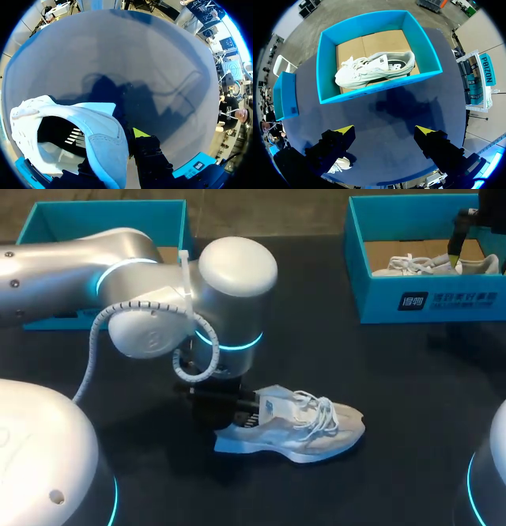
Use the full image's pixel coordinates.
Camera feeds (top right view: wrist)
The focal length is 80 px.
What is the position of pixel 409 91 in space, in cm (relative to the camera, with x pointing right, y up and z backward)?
(10.4, 2.4, -33.3)

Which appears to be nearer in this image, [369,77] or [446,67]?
[369,77]

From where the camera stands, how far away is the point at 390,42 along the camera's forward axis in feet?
1.072

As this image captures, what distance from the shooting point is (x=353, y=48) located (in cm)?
32.2

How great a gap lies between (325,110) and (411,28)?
1.776ft

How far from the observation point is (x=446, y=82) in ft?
1.106

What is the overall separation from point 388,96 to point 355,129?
20.2 cm

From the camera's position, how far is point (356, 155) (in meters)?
0.328

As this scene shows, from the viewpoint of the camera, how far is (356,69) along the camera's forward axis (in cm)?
23.8

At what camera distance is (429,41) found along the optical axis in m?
0.198

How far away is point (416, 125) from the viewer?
33.4 cm

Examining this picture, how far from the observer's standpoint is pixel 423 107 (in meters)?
0.335

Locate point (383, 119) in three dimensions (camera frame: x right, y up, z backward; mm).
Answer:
(-5, -93, -331)

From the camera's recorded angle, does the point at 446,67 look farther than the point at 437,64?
Yes

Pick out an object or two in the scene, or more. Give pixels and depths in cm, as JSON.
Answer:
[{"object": "blue shoebox", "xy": [383, 84], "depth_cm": 19.0}]

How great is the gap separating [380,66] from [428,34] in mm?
412

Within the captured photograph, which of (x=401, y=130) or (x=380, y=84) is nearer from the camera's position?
(x=380, y=84)

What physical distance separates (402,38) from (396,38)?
34 mm
